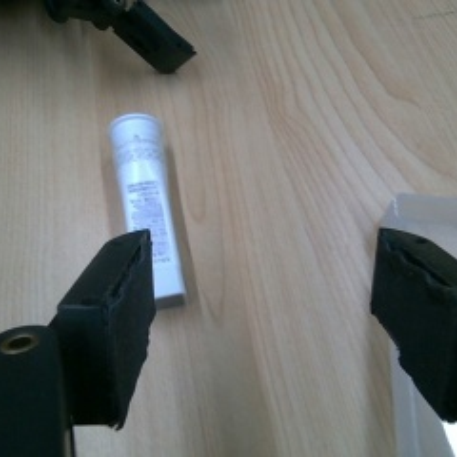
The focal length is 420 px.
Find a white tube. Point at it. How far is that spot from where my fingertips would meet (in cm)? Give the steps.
Where the fingertips would meet: at (260, 252), depth ~ 11.2 cm
White tube: at (138, 138), depth ~ 18.5 cm
Ahead = object depth - fingertip depth = 18.5 - 11.2 = 7.3 cm
Right of the fingertips ~ -4.9 cm
Down from the fingertips ~ -4.7 cm
Total distance = sqrt(ahead**2 + right**2 + down**2) = sqrt(7.3**2 + (-4.9)**2 + (-4.7)**2) = 10.0 cm
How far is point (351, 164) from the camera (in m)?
0.210
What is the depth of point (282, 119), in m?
0.224
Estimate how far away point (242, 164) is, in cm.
20.9
